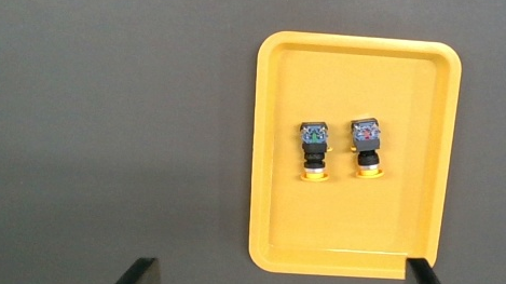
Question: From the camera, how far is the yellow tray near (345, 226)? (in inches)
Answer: Looks like 24.0 inches.

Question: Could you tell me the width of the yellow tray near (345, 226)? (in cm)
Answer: Somewhere near 26.4 centimetres.

